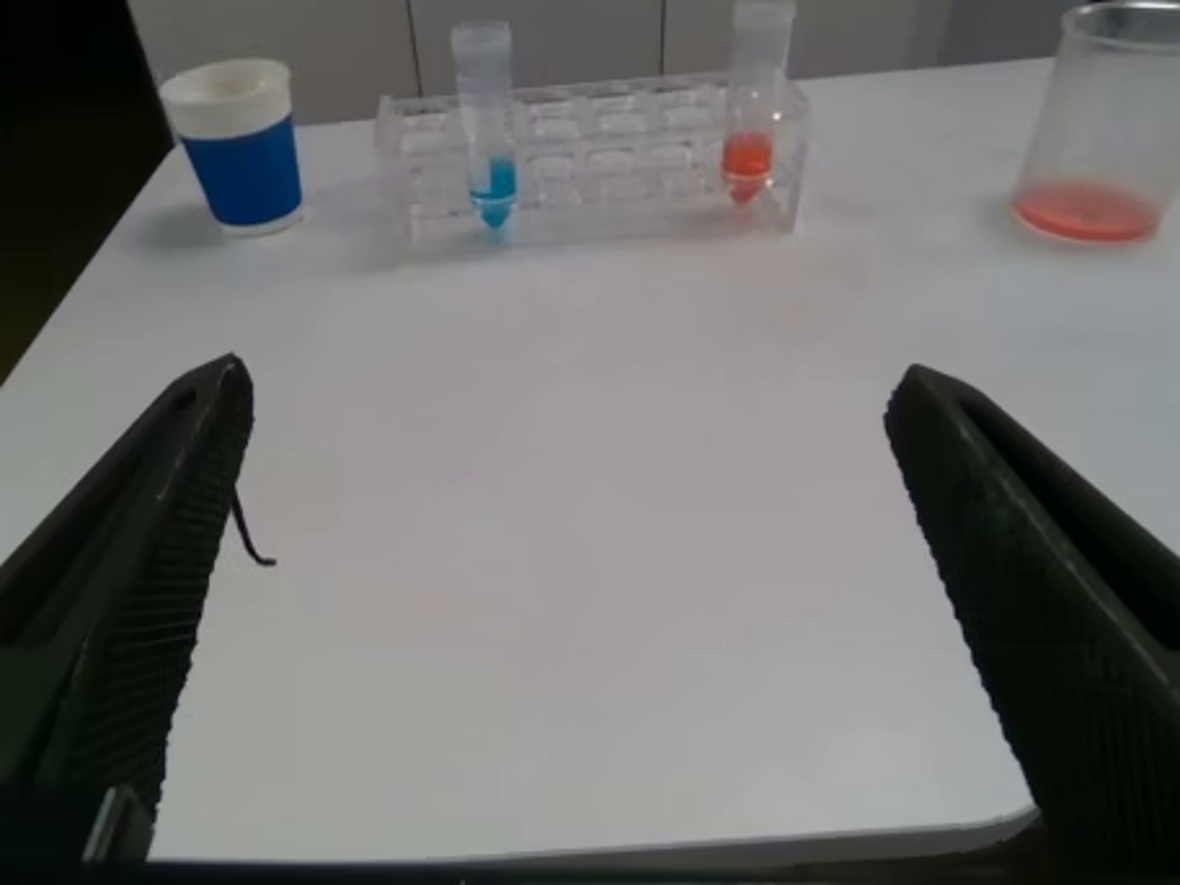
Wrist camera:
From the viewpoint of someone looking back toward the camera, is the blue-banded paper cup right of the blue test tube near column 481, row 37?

yes

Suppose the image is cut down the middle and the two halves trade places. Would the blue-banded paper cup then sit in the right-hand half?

yes

